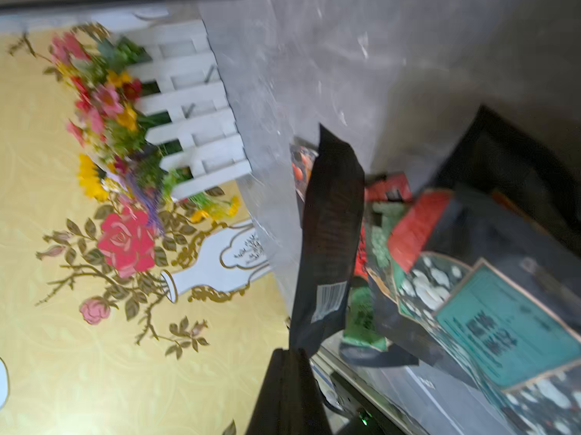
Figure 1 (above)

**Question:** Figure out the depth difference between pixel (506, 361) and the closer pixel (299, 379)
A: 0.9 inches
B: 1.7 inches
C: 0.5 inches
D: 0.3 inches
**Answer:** A

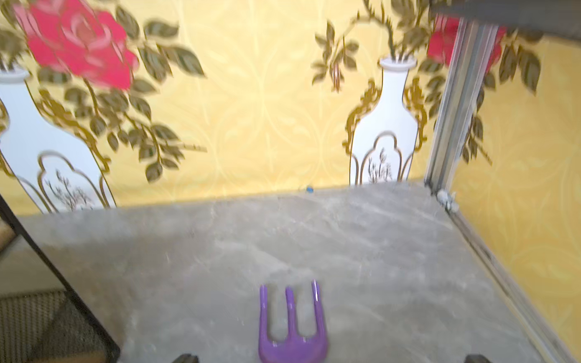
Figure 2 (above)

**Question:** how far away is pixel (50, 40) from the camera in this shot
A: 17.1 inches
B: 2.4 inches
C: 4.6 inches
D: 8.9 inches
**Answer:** A

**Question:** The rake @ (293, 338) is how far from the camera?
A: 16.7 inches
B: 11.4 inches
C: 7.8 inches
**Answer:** B

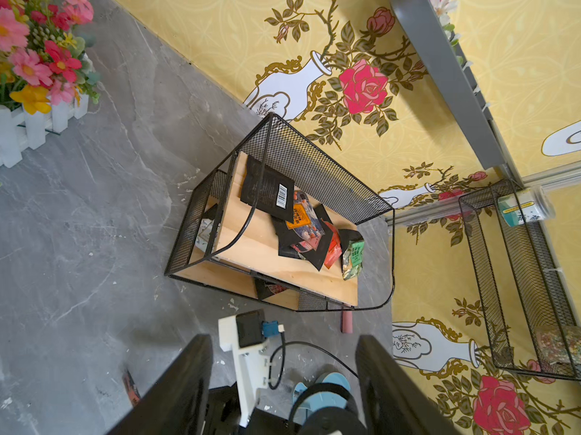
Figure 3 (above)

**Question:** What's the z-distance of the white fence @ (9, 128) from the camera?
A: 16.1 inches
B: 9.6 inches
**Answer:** B

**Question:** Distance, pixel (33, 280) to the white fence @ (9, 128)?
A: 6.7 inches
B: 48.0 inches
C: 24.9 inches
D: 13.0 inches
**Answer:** A

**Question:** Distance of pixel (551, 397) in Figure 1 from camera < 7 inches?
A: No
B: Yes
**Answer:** B

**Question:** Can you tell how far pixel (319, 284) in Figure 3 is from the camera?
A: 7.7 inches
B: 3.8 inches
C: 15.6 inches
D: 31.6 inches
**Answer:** C

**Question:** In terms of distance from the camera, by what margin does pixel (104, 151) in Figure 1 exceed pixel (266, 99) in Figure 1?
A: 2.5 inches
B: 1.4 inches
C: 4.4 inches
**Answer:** A

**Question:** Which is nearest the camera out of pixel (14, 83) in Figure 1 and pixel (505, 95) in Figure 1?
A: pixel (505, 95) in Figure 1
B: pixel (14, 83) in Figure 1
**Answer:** A

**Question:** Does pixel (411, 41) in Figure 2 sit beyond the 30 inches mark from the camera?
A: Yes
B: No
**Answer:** B

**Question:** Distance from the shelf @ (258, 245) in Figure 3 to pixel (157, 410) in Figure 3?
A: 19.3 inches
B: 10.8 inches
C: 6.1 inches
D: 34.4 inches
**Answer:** B

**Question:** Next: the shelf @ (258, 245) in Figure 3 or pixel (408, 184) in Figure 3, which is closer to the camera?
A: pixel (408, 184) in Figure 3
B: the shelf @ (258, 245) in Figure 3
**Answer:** B

